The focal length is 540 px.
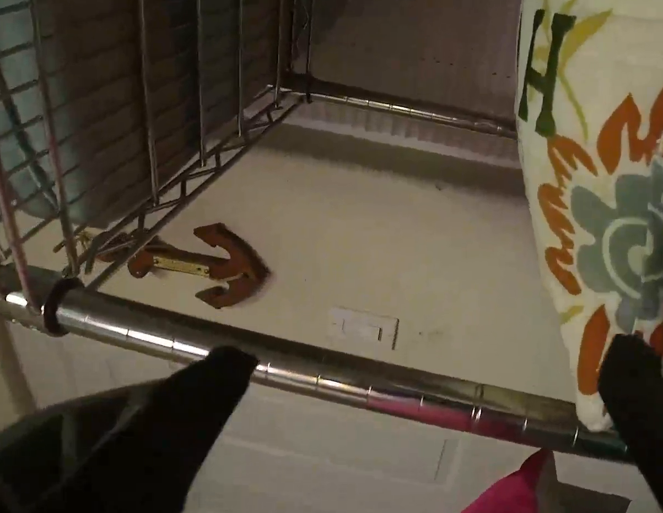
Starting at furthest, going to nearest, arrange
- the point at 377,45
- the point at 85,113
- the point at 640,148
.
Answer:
the point at 377,45 → the point at 85,113 → the point at 640,148

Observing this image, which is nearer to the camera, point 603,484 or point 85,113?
point 85,113

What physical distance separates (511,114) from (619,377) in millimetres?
727

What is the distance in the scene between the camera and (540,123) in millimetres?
213

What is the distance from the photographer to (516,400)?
252 mm

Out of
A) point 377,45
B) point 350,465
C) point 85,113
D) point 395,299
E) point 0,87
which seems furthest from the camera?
point 350,465

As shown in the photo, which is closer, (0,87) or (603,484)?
(0,87)

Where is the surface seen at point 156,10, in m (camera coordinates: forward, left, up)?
(0.362, 0.122, 0.166)

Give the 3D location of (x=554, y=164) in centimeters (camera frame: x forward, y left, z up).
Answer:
(20.4, -8.9, 3.7)

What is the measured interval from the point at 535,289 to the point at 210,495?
1.05 m

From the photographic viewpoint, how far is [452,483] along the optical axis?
112.8 cm

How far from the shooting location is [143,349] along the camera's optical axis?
290 millimetres

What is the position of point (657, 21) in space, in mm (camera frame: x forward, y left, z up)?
(154, -106, 78)

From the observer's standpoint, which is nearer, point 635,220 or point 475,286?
point 635,220

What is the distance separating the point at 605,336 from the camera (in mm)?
191

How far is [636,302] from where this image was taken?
0.18m

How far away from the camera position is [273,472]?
50.08 inches

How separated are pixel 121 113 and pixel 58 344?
41.07 inches

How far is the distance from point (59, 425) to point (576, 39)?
0.19 m

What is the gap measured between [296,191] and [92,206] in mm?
468

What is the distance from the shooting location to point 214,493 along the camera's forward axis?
139.5cm

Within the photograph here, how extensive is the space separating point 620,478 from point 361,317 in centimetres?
64.4

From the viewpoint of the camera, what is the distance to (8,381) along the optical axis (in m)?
1.34
